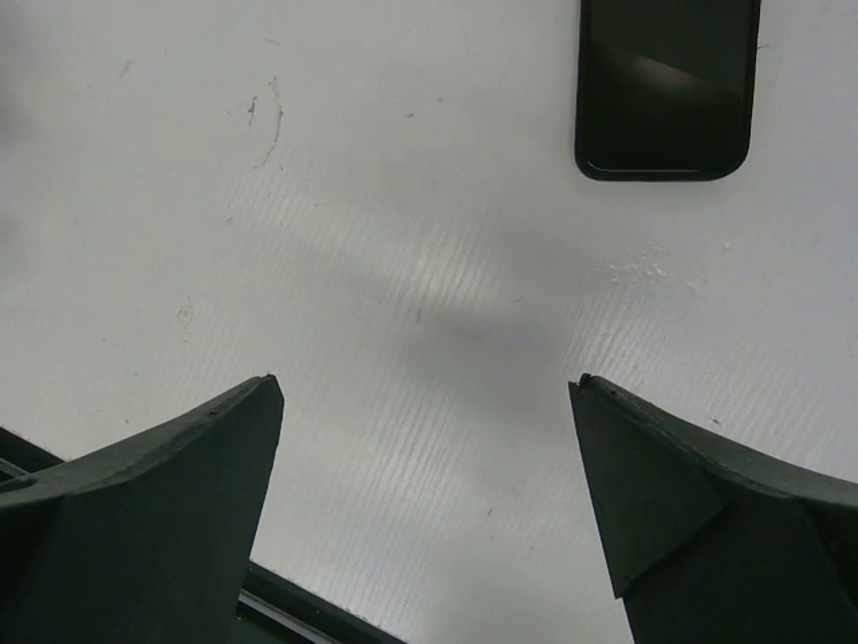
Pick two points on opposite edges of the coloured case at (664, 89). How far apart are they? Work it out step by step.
Physical size ≈ 7.7 cm
Edge pixels: (577, 88), (753, 92)
Size in the image = sqrt((753 - 577)^2 + (92 - 88)^2) = 176 px
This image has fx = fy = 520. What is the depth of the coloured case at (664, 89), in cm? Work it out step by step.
Depth = focal length * physical size / size in the image = 520 * 7.7 / 176 = 22.8 cm
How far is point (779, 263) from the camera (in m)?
0.241
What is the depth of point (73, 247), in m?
0.296
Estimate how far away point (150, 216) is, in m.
0.287
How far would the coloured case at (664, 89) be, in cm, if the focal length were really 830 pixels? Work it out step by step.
Depth = focal length * physical size / size in the image = 830 * 7.7 / 176 = 36.3 cm
